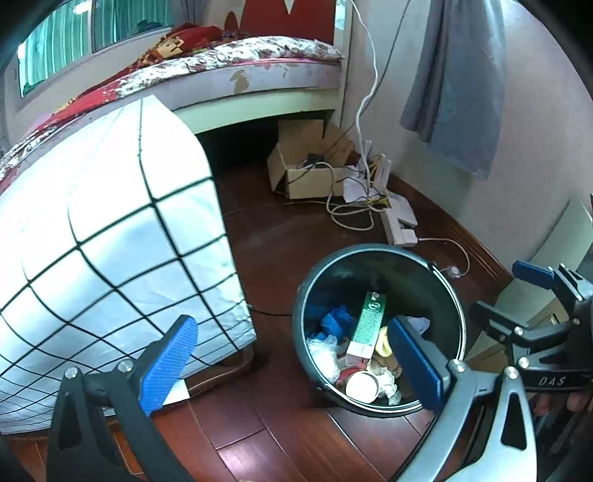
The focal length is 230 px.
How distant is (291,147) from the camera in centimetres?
87.0

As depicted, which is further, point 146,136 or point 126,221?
point 146,136

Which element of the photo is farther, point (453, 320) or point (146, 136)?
point (453, 320)

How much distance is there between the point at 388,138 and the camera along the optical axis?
731 millimetres

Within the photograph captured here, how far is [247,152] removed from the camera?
1.01 metres

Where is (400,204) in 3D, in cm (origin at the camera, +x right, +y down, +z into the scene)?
(39.4, -16.9, 72.1)

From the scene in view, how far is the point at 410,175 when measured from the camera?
72.7 centimetres

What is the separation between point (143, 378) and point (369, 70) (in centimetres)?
99.0

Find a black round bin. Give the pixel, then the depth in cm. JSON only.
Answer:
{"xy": [335, 267], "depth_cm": 31.7}

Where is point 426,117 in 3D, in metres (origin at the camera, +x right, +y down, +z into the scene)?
(0.366, -0.360, 0.442)

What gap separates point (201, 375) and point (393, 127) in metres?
0.94

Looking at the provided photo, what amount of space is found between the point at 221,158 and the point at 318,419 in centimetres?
105.7

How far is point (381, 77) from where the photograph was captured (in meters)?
0.59

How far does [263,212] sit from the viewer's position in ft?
2.42

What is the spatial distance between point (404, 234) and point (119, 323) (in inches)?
26.87

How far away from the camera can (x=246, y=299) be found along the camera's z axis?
53.5cm

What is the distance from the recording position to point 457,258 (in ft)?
1.97

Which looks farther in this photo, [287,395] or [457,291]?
[457,291]

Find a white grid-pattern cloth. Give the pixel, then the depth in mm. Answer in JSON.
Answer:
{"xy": [111, 241], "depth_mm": 85}
